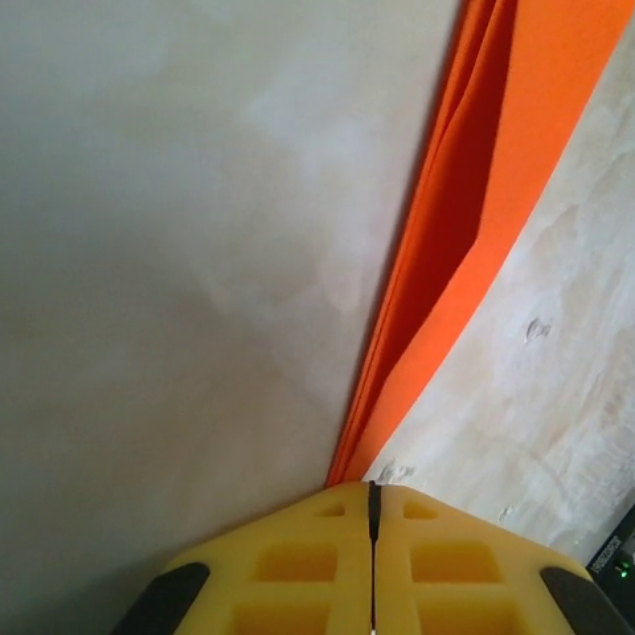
Along the direction of approach, how far does the thin bright orange paper sheet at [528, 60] lie ahead of the tips?
1: 23 mm 2: 45 mm
Answer:
1
Should the hand be moved left or right to match up with the thin bright orange paper sheet?
1: right 2: left
Answer:
1
The thin bright orange paper sheet: how far above or below the gripper axis, as the wrist camera sees it?
1: up by 73 mm 2: down by 73 mm
Answer:
1
